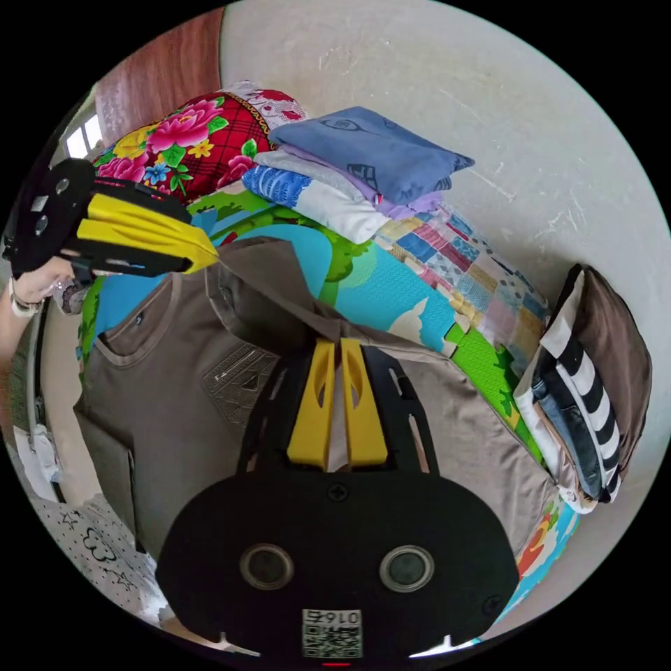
Checking the spot at pixel [398, 277] against the spot at pixel [268, 368], the farther from the camera turns out to be the spot at pixel [398, 277].
The spot at pixel [386, 173] is at a depth of 259 mm.
The spot at pixel [370, 214] sits 342 mm from the camera.
Measured from the camera, the closer of the spot at pixel [174, 361] and the spot at pixel [245, 189] is the spot at pixel [174, 361].
Measured from the camera, the spot at pixel [412, 247] is 427 mm away.
The 3D distance between the spot at pixel [245, 189] and the spot at pixel [174, 361] comes to 535 mm.
The direct distance between the spot at pixel [412, 247] and the spot at pixel [268, 368] works out to 420 mm.
